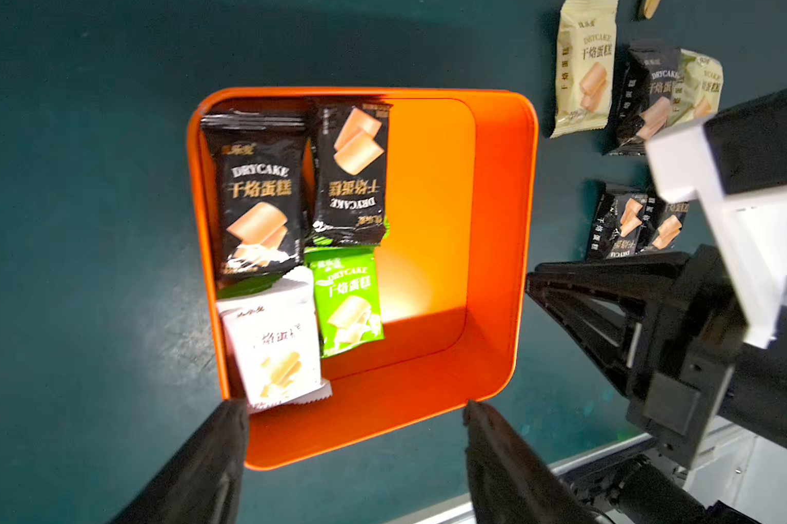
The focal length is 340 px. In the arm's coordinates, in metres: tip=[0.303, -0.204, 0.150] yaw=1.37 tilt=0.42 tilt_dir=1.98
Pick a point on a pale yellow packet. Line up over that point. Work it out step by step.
Pale yellow packet: pixel (588, 29)
Where the gripper would land: (294, 285)
Offset right in the image: about 0.214 m
Offset up in the image: about 0.144 m
Image right, in the arm's axes = (cos(yaw), sin(yaw)) = (cos(1.37), sin(1.37)) = (0.199, 0.980)
Image up, in the arm's axes = (-sin(yaw), cos(yaw)) = (-0.980, 0.199)
Move = offset right * image right + offset up * image up = 0.214 * (0.199, 0.980) + 0.144 * (-0.980, 0.199) = (-0.099, 0.238) m
New position = tip + move = (0.303, -0.204) + (-0.099, 0.238) = (0.204, 0.034) m
Distance to move = sqrt((-0.099)^2 + 0.238^2) = 0.258 m
Already lined up (within 0.02 m)? 0.258 >= 0.02, so no
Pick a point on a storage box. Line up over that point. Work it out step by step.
Storage box: pixel (451, 252)
Where the gripper would land: (294, 285)
Offset right in the image: about 0.123 m
Offset up in the image: about -0.003 m
Image right, in the arm's axes = (cos(yaw), sin(yaw)) = (cos(1.37), sin(1.37)) = (0.199, 0.980)
Image up, in the arm's axes = (-sin(yaw), cos(yaw)) = (-0.980, 0.199)
Move = offset right * image right + offset up * image up = 0.123 * (0.199, 0.980) + (-0.003) * (-0.980, 0.199) = (0.027, 0.120) m
New position = tip + move = (0.303, -0.204) + (0.027, 0.120) = (0.330, -0.084) m
Distance to move = sqrt(0.027^2 + 0.120^2) = 0.123 m
Already lined up (within 0.02 m)? 0.123 >= 0.02, so no
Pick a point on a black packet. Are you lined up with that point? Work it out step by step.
Black packet: pixel (257, 143)
Where the gripper would land: (294, 285)
Offset right in the image: about -0.015 m
Offset up in the image: about 0.072 m
Image right, in the arm's axes = (cos(yaw), sin(yaw)) = (cos(1.37), sin(1.37)) = (0.199, 0.980)
Image up, in the arm's axes = (-sin(yaw), cos(yaw)) = (-0.980, 0.199)
Move = offset right * image right + offset up * image up = -0.015 * (0.199, 0.980) + 0.072 * (-0.980, 0.199) = (-0.074, 0.000) m
New position = tip + move = (0.303, -0.204) + (-0.074, 0.000) = (0.229, -0.204) m
Distance to move = sqrt((-0.074)^2 + 0.000^2) = 0.074 m
Lined up (within 0.02 m)? 0.074 >= 0.02, so no
